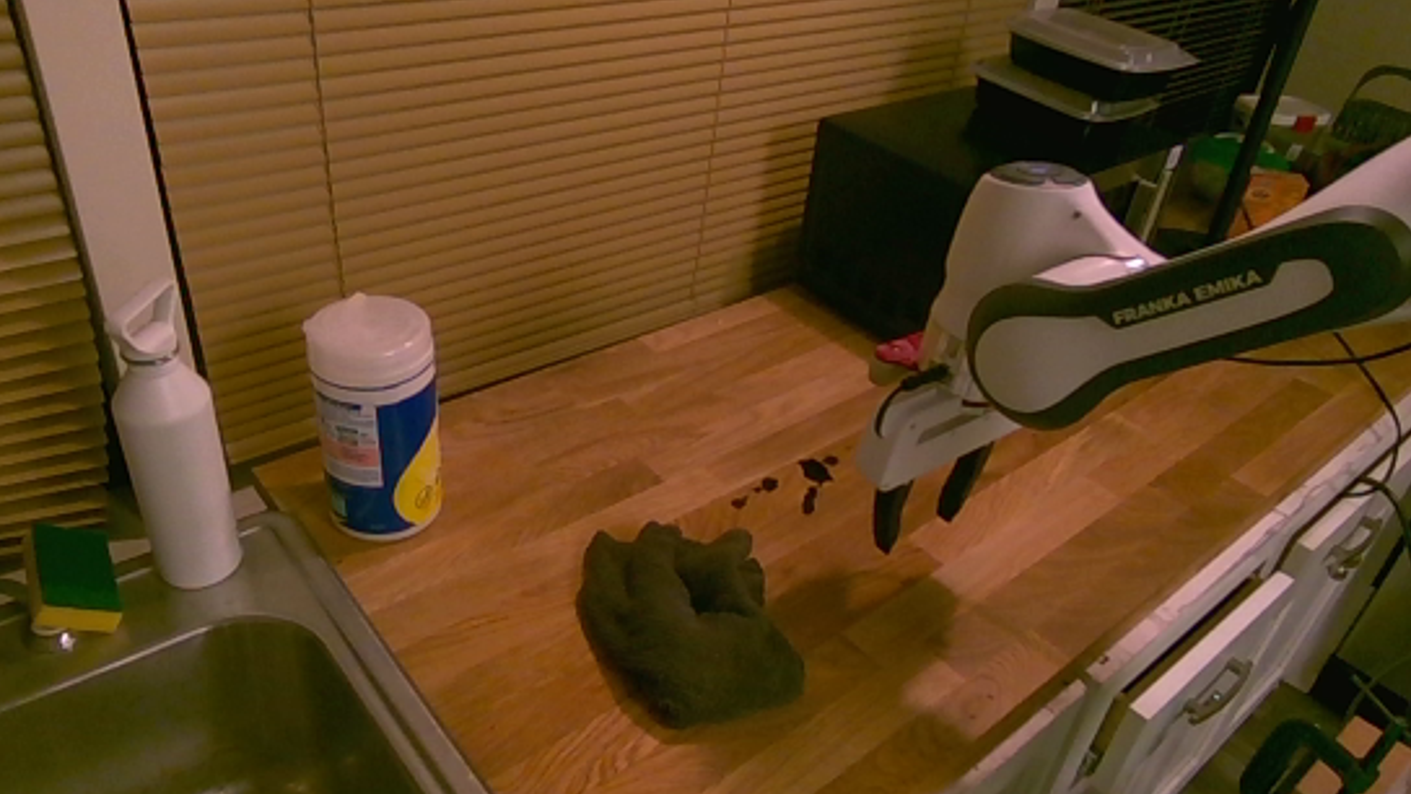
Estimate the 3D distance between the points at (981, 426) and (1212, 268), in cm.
30.6
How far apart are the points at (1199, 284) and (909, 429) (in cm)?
25.5
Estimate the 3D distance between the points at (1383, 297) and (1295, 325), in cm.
4.1
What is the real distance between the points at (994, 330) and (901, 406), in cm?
14.1
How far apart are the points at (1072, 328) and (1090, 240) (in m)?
0.115
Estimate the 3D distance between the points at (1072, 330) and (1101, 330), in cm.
1.6
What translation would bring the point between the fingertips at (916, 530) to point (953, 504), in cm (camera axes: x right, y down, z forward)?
3.6, -2.2, 1.0
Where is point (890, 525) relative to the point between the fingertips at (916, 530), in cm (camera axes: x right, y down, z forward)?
-3.5, -1.2, -5.3
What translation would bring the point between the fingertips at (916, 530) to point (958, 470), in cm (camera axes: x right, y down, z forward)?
3.6, -5.4, -0.5
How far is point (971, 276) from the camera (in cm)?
75.5
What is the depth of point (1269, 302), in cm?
55.7
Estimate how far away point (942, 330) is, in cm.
79.4
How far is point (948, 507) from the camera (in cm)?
94.9
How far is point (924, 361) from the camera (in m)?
0.820
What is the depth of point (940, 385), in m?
0.807
